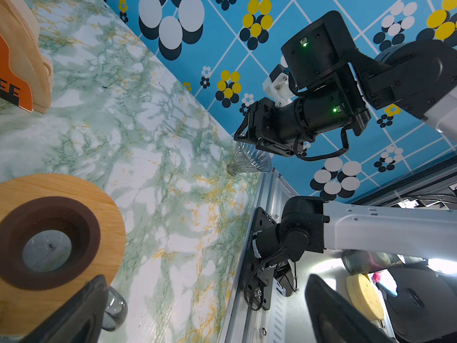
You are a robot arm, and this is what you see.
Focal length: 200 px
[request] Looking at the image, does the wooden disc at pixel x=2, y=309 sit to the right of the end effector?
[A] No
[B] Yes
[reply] [A]
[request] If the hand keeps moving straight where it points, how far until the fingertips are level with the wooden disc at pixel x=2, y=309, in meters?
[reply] 0.007 m
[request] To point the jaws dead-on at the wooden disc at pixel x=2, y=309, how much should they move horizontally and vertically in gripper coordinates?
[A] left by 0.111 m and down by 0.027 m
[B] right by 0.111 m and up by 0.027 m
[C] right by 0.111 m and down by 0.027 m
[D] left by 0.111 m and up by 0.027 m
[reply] [A]
